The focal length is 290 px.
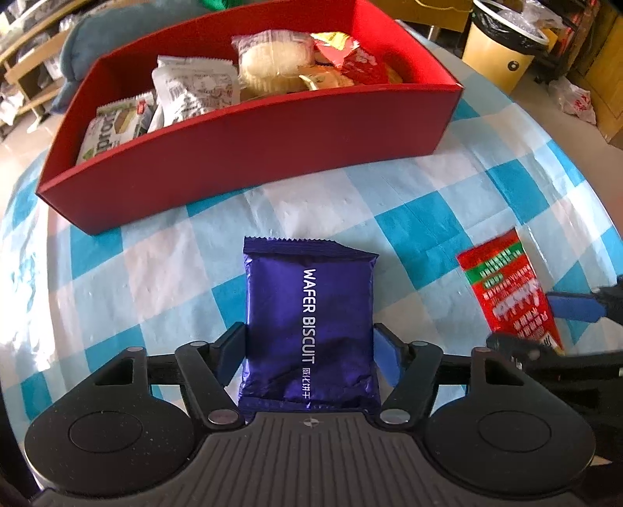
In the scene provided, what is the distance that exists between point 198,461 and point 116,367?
0.051 m

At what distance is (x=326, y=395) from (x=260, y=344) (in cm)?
4.2

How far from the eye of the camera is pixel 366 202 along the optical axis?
0.189 metres

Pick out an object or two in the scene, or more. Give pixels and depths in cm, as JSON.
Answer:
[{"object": "red box", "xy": [249, 156], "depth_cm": 16.6}, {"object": "red spicy snack pack", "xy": [510, 289], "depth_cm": 15.9}, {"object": "purple wafer biscuit pack", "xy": [310, 332], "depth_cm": 14.3}]

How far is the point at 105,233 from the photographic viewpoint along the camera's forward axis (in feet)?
0.605

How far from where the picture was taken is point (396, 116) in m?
0.158

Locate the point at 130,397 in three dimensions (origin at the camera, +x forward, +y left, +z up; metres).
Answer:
(0.060, 0.048, -0.035)

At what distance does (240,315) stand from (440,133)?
0.183 m

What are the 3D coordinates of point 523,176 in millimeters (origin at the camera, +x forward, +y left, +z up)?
(203, -191, 78)

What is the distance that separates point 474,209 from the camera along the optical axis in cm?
18.9

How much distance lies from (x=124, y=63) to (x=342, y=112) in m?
0.247

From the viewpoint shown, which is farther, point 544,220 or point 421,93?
point 544,220

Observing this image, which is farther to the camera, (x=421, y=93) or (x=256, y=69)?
(x=256, y=69)

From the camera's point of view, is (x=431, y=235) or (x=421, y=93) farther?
(x=431, y=235)

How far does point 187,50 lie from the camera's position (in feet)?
0.708

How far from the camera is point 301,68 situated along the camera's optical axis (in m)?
0.182

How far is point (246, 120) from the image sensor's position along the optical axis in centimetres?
13.8

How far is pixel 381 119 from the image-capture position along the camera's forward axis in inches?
6.22
